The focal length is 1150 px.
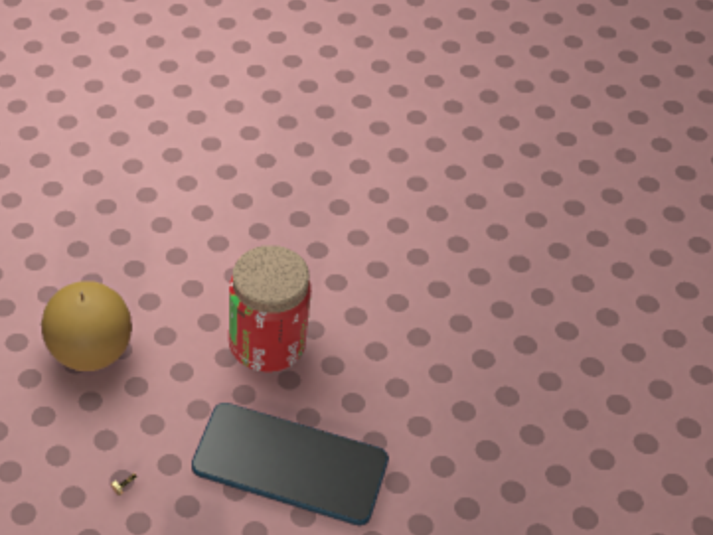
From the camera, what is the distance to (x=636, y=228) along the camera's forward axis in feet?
3.75

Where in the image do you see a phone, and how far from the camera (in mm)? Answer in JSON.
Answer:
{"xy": [291, 462], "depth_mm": 932}

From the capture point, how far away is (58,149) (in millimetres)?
1146

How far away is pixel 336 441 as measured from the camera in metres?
0.95

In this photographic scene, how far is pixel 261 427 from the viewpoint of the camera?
0.95 meters

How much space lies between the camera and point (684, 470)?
0.97m

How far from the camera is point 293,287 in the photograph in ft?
3.06

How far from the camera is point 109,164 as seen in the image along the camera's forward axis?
44.80 inches

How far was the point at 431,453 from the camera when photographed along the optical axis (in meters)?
0.96

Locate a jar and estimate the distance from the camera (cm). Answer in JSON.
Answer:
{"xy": [269, 308], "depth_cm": 92.7}
